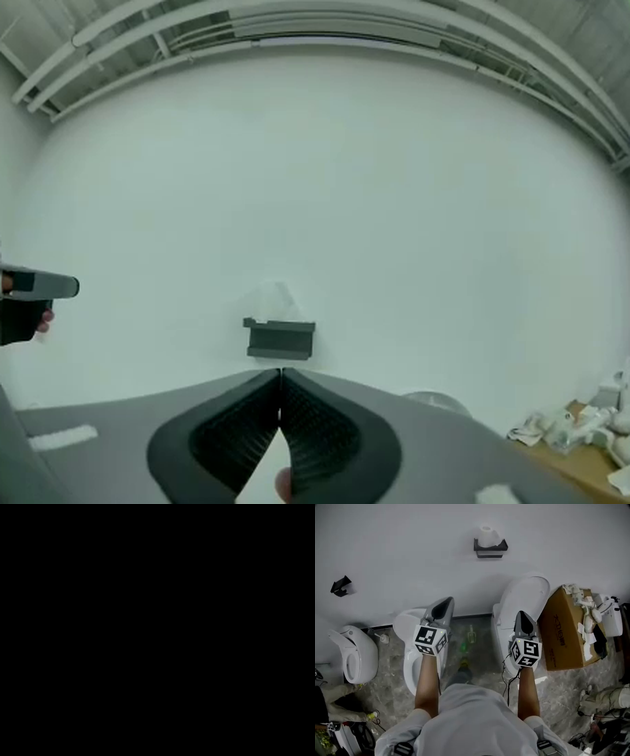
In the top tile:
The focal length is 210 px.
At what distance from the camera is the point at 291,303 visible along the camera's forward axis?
58.5 cm

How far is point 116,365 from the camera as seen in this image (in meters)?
0.48

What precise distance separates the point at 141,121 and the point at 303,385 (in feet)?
4.71

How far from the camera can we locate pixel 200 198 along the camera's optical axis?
653 millimetres

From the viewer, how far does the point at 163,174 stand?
694mm

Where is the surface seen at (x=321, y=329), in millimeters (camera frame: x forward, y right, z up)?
(577, 21, -224)

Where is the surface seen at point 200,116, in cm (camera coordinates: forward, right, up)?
(80.6, -51.7, 65.6)

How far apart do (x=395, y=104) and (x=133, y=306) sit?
1370mm

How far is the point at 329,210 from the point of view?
2.189 ft

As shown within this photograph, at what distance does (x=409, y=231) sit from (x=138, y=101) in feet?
5.55

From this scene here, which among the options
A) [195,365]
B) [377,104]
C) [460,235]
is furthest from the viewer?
[377,104]

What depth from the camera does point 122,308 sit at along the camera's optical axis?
0.54 metres

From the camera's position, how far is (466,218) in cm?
68.9

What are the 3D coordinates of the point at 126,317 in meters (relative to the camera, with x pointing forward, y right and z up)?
(0.532, -0.662, -0.222)

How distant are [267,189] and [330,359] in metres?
0.57

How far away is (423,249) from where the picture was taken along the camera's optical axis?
2.123 ft

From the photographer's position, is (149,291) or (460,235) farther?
(460,235)

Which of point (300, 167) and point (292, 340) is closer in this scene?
point (292, 340)

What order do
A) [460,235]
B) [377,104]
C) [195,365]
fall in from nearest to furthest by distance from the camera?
[195,365] → [460,235] → [377,104]

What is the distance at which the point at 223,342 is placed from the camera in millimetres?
541

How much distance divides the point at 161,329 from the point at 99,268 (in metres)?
0.43

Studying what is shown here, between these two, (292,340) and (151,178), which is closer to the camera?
(292,340)

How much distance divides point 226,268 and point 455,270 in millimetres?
737
